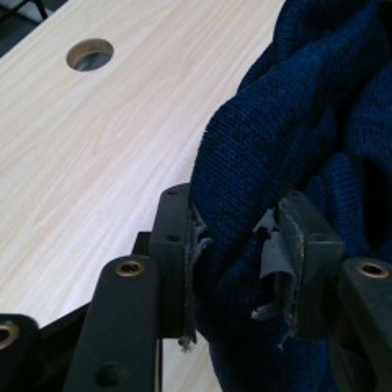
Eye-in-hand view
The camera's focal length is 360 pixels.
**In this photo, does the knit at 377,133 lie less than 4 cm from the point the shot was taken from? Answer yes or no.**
no

